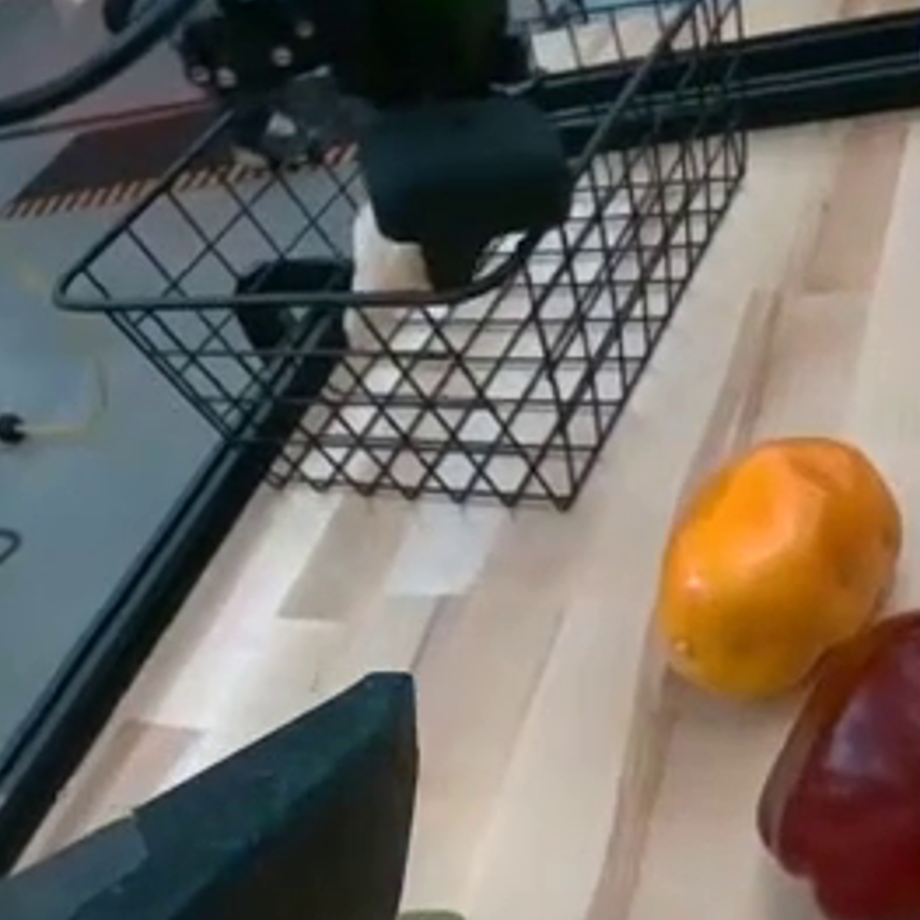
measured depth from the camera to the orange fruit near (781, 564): 324 mm
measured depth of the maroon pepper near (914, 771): 256 mm
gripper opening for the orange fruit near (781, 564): 73 mm
